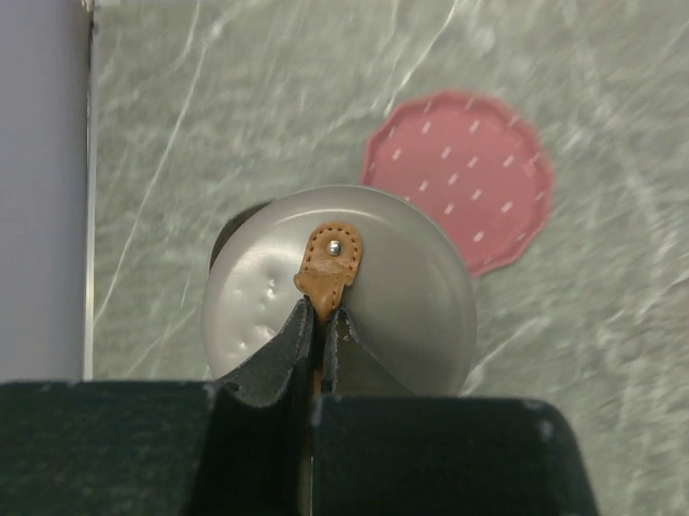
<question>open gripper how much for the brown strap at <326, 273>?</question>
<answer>About 1.8 cm</answer>
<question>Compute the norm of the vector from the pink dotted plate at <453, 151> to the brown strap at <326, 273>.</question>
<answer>About 34.9 cm</answer>
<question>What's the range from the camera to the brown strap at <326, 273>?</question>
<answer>About 14.3 cm</answer>
